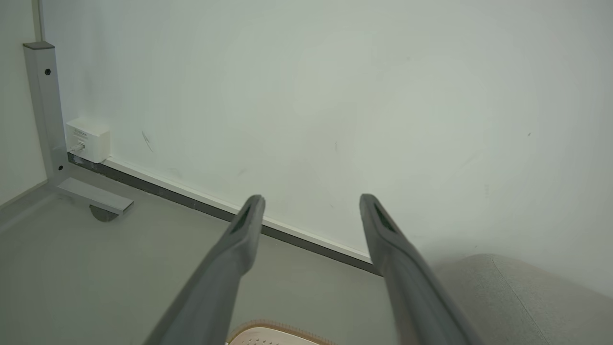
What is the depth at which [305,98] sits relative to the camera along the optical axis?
1.757 ft

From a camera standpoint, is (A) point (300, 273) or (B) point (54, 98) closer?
(B) point (54, 98)

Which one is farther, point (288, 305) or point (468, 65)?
point (288, 305)

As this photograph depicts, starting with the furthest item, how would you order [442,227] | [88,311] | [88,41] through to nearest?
1. [442,227]
2. [88,41]
3. [88,311]

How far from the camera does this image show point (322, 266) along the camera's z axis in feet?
2.443

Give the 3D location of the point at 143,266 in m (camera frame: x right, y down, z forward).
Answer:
(-0.378, 0.195, 0.532)

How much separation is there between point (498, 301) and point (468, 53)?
0.529 m

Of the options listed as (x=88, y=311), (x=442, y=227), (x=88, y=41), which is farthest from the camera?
(x=442, y=227)

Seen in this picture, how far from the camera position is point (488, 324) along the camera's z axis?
47.2 cm

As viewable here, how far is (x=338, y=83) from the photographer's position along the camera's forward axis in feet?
1.689

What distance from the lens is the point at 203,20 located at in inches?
18.47

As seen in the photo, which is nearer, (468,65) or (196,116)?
(468,65)

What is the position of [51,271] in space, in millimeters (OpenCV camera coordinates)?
(-521, 182, 445)

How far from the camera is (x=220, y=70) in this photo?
516 millimetres

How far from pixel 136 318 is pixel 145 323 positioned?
0.022 meters

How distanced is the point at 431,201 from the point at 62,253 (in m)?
0.907

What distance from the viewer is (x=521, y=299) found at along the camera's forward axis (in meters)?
0.463

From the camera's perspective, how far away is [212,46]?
1.617ft

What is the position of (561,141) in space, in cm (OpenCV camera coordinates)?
(62.2, -10.1, 53.7)

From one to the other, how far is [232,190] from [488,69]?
68.7 cm

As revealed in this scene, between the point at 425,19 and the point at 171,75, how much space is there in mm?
556

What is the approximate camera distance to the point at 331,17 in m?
0.454

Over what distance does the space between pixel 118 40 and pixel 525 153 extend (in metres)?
0.998
